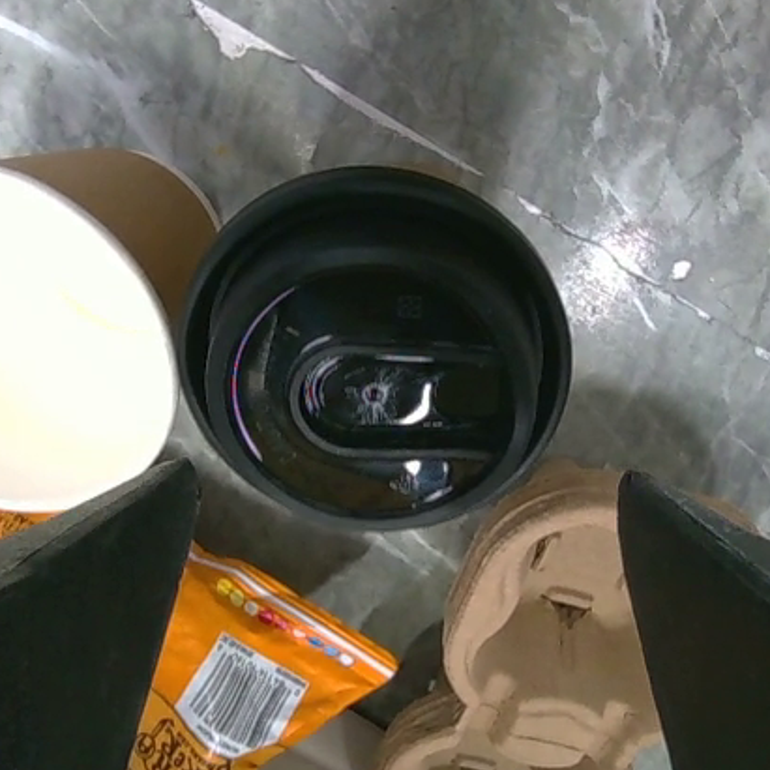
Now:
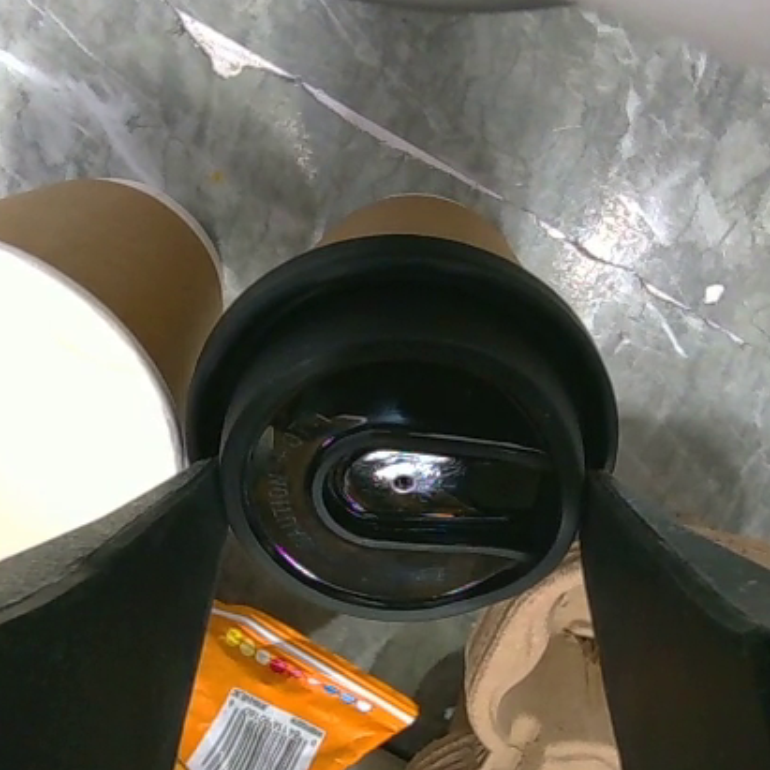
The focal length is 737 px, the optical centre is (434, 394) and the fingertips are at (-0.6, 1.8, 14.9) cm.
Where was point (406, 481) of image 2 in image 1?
[376, 392]
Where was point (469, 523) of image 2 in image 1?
[435, 431]
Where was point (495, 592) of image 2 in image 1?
[460, 500]
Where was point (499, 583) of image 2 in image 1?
[463, 489]
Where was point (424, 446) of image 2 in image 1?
[390, 352]
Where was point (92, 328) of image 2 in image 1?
[99, 266]
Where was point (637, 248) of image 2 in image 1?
[609, 224]
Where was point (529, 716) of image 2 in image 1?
[504, 674]
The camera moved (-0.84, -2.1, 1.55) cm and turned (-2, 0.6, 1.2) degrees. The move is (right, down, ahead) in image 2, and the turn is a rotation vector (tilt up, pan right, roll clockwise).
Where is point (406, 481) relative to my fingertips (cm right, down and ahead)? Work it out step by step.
Match in image 1: (376, 392)
Lens distortion: small
Without the rotation = (376, 392) rotated by (2, -0.6, -1.2) degrees = (368, 368)
Shift in y = 368 − 481 = -113 px
Pixels from centre = 368 − 394 = -26 px
Depth = (focal length × move down − pixels from centre × move ahead) / shift = (737 × (-2.1) − (-26) × 1.55) / (-113) = (-1547.7 − (-40.3)) / (-113) = -1507.4 / (-113) = 13.3 cm
Right of the camera = (x − centre x) × depth / focal length = (406 − 434) × 13.3 / 737 = -0.5 cm
Down from the camera = (y − centre y) × depth / focal length = (481 − 394) × 13.3 / 737 = 1.6 cm
Offset = (right, down, depth) − fingertips = (-0.5, 1.6, 13.3) − (-0.6, 1.8, 14.9) = (0.1, -0.2, -1.6) cm
If I closed now, would that point be between the fingertips? maybe
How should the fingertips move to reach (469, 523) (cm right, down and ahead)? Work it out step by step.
Match in image 1: (435, 431)
Lens distortion: small
Without the rotation = (435, 431) rotated by (2, -0.6, -1.2) degrees = (428, 405)
Shift in y = 405 − 523 = -118 px
Pixels from centre = 405 − 394 = 11 px
Depth = (focal length × move down − pixels from centre × move ahead) / shift = (737 × (-2.1) − 11 × 1.55) / (-118) = (-1547.7 − 17.05) / (-118) = -1564.75 / (-118) = 13.3 cm
Right of the camera = (x − centre x) × depth / focal length = (469 − 434) × 13.3 / 737 = 0.6 cm
Down from the camera = (y − centre y) × depth / focal length = (523 − 394) × 13.3 / 737 = 2.3 cm
Offset = (right, down, depth) − fingertips = (0.6, 2.3, 13.3) − (-0.6, 1.8, 14.9) = (1.2, 0.5, -1.6) cm
If I closed now, would that point be between the fingertips? yes
